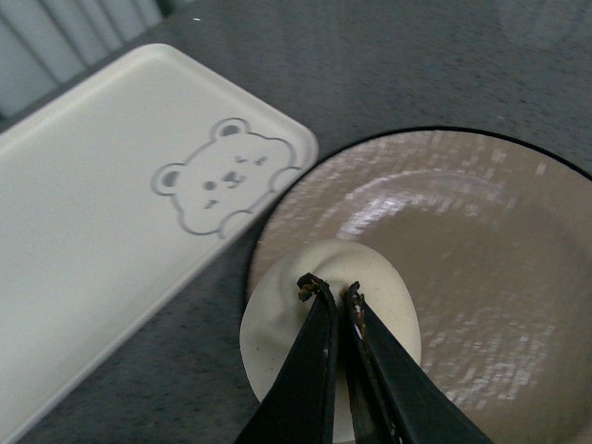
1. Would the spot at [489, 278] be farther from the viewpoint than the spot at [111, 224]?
no
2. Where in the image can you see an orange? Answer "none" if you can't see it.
none
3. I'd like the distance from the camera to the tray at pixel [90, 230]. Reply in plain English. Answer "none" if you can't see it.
I'd estimate 32 centimetres.
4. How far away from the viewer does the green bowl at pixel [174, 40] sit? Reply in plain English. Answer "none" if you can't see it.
none
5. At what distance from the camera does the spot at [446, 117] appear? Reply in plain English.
That's 33 centimetres.
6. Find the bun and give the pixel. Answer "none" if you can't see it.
[276, 326]
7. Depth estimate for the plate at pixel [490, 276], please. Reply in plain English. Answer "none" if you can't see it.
It's roughly 23 centimetres from the lens.
